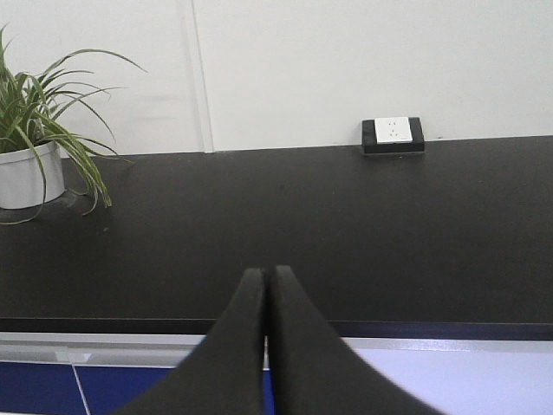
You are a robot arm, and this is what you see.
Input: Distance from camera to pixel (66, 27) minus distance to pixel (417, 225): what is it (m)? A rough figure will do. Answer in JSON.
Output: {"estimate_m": 0.40}
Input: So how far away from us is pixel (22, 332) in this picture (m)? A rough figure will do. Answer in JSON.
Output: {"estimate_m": 0.58}
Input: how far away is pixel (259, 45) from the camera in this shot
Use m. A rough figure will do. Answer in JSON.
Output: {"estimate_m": 1.09}
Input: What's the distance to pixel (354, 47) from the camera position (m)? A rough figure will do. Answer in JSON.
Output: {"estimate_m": 1.07}
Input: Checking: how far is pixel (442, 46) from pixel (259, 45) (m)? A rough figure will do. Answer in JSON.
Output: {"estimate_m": 0.45}
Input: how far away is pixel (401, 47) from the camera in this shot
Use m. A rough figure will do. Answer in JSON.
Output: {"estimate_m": 1.06}
